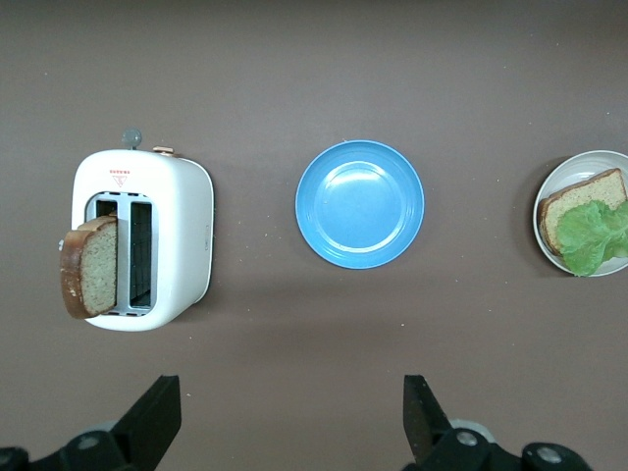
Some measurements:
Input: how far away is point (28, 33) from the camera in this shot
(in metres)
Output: 0.577 metres
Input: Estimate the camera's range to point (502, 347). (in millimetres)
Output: 639 millimetres
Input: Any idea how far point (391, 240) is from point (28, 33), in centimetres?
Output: 64.1 centimetres
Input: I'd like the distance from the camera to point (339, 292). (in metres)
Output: 0.626 metres
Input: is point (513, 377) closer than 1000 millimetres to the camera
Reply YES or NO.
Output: YES
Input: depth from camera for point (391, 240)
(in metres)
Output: 0.605 metres
